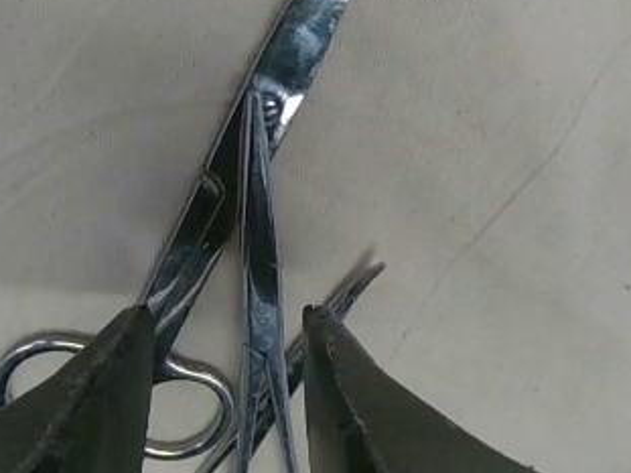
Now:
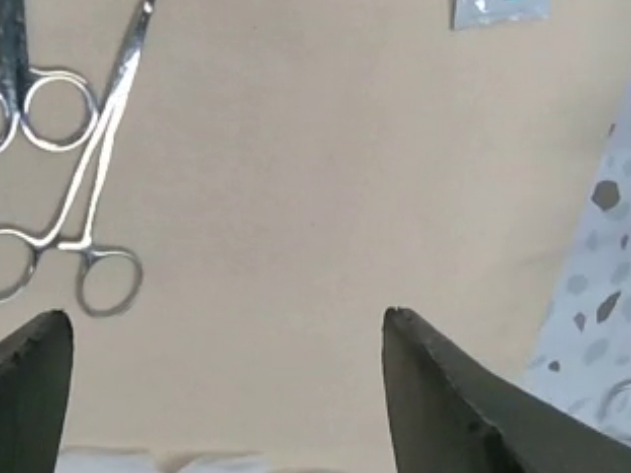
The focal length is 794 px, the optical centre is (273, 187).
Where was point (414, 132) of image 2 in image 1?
out of view
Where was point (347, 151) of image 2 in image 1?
out of view
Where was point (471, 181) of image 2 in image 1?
out of view
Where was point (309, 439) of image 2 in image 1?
out of view
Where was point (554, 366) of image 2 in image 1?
out of view
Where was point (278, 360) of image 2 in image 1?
out of view
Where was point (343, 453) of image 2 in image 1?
out of view
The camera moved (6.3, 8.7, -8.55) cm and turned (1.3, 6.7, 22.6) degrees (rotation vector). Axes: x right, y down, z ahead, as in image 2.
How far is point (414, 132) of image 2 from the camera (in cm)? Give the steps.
In image 1: out of view, so can't triangulate
Depth by eye ≈ 32.8 cm
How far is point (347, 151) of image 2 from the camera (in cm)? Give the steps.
In image 1: out of view, so can't triangulate
Depth by eye ≈ 31.6 cm
